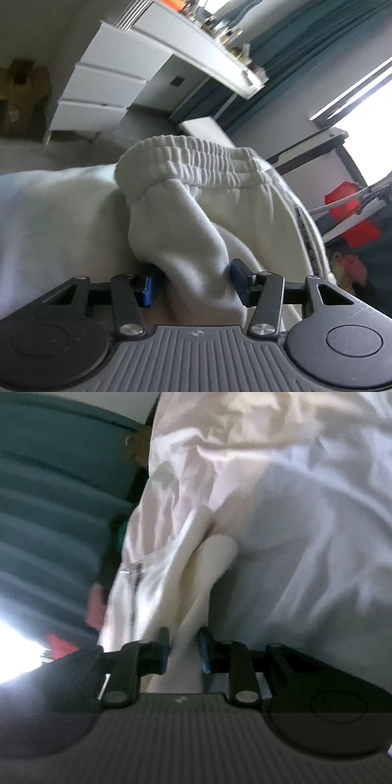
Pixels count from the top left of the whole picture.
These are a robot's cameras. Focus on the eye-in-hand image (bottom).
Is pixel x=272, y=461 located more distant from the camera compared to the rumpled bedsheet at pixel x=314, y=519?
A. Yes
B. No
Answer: A
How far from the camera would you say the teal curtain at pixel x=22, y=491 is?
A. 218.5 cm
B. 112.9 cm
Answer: B
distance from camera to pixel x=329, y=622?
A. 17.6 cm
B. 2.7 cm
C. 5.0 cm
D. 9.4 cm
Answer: D
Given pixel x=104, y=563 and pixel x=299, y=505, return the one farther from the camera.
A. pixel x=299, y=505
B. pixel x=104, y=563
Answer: B
